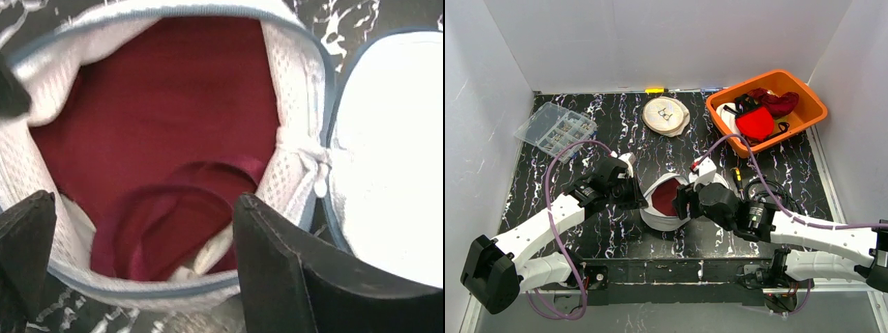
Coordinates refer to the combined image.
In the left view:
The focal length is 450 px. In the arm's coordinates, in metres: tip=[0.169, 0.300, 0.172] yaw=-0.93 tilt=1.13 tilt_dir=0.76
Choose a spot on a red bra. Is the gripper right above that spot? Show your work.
Red bra: at (170, 125)
Where the gripper would land: (180, 218)
Error right in the picture ≈ -0.006 m
Error up in the picture ≈ 0.049 m
Picture right, in the arm's axes = (cos(yaw), sin(yaw)) = (cos(-0.93), sin(-0.93)) = (0.598, -0.802)
Picture up, in the arm's axes = (-sin(yaw), cos(yaw)) = (0.802, 0.598)
Move = error right × picture right + error up × picture up = -0.006 × (0.598, -0.802) + 0.049 × (0.802, 0.598) = (0.036, 0.034) m
New position = tip + move = (0.169, 0.300) + (0.036, 0.034) = (0.205, 0.334) m
Distance to move = √(0.036² + 0.034²) = 0.050 m
Lined up (within 0.02 m)? 0.050 ≥ 0.02, so no
